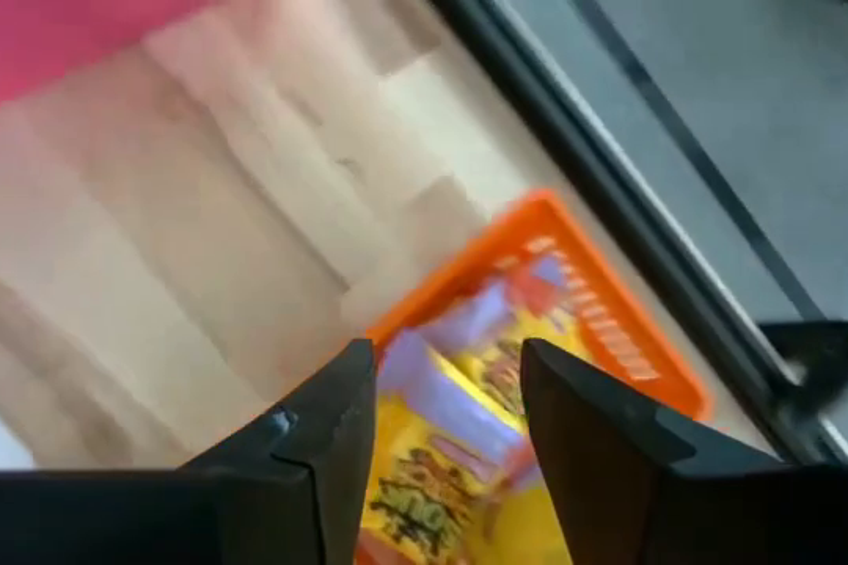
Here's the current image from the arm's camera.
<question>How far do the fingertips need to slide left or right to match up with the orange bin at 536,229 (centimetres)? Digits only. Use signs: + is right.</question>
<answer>3.7</answer>
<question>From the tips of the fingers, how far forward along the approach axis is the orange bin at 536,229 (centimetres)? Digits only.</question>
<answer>9.8</answer>
